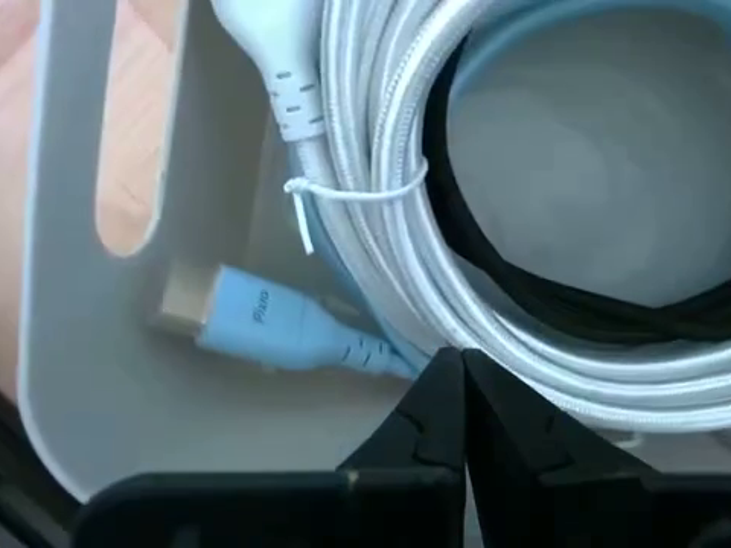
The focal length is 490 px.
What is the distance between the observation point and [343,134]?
0.387 ft

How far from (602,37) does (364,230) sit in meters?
0.096

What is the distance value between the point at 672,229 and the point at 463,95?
7.8 cm

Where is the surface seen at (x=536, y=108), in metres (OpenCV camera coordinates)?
(0.053, -0.051, 0.148)

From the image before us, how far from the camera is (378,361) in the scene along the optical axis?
13.9 cm

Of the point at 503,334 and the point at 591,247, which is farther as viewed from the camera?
the point at 591,247

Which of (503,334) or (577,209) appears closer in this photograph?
(503,334)

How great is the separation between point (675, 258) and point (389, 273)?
9.4cm

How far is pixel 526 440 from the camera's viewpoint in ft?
0.211

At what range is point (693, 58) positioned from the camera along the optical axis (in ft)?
0.457

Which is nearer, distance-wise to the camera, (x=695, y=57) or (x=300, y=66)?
(x=300, y=66)

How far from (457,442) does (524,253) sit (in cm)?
9.9

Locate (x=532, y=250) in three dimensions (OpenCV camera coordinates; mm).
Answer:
(53, -7, 152)

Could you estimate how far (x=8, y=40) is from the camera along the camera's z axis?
15.8 centimetres

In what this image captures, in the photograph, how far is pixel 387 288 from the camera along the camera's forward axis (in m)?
0.126

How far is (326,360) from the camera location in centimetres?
13.4

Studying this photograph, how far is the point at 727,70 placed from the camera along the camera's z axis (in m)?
0.138

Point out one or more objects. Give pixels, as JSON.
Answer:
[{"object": "pale blue USB plug", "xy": [264, 317]}, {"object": "black cord", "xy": [652, 311]}]
